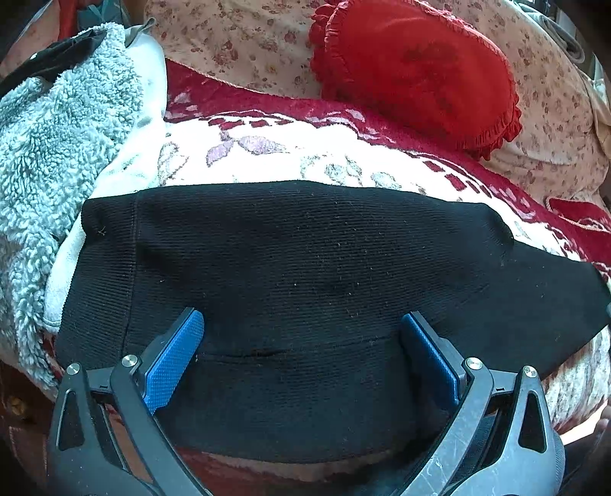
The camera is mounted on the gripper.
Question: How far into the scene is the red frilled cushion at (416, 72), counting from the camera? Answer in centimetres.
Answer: about 25.4 cm

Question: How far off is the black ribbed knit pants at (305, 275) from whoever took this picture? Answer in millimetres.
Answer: about 108 mm

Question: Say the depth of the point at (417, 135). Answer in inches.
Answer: about 11.2 in

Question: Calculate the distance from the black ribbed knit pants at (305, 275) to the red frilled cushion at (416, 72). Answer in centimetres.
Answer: about 36.5 cm

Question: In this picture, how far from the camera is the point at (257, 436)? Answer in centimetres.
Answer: about 7.2 cm

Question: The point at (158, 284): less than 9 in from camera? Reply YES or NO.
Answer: YES

